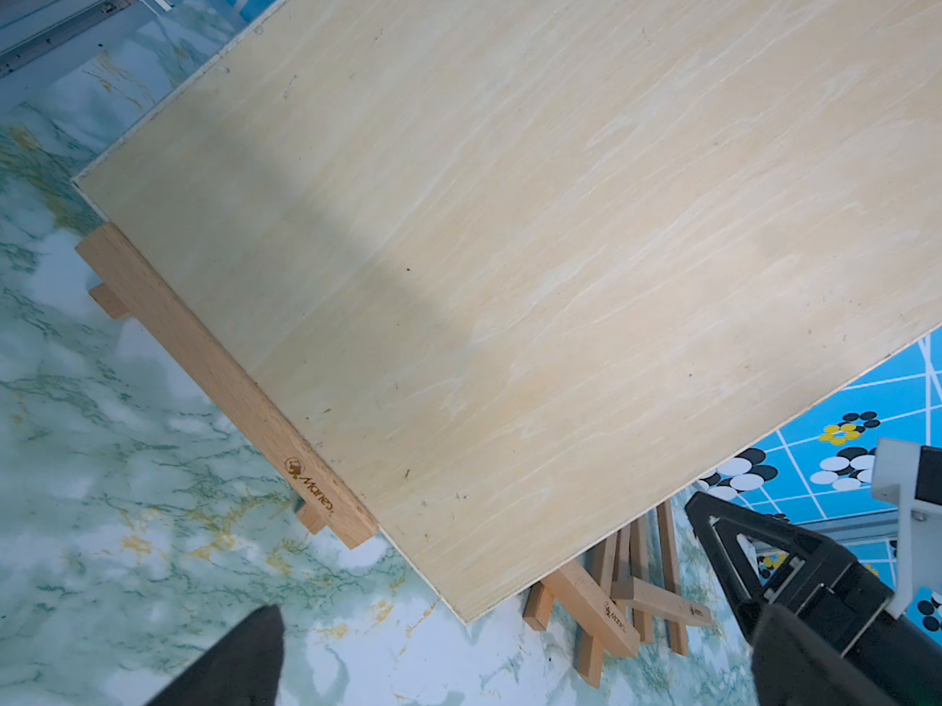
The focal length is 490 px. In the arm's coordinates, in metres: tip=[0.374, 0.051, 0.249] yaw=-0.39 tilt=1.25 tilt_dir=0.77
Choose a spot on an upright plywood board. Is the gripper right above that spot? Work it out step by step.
Upright plywood board: pixel (617, 252)
Spot straight below the gripper: (114, 675)
Offset right in the picture ≈ 0.083 m
Offset up in the picture ≈ 0.161 m
Picture right, in the arm's axes = (cos(yaw), sin(yaw)) = (cos(-0.39), sin(-0.39)) = (0.925, -0.380)
Picture up, in the arm's axes = (-sin(yaw), cos(yaw)) = (0.380, 0.925)
Move = offset right · picture right + offset up · picture up = 0.083 · (0.925, -0.380) + 0.161 · (0.380, 0.925) = (0.138, 0.117) m
New position = tip + move = (0.374, 0.051) + (0.138, 0.117) = (0.512, 0.168) m
Distance to move = √(0.138² + 0.117²) = 0.181 m
Lined up (within 0.02 m)? 0.181 ≥ 0.02, so no
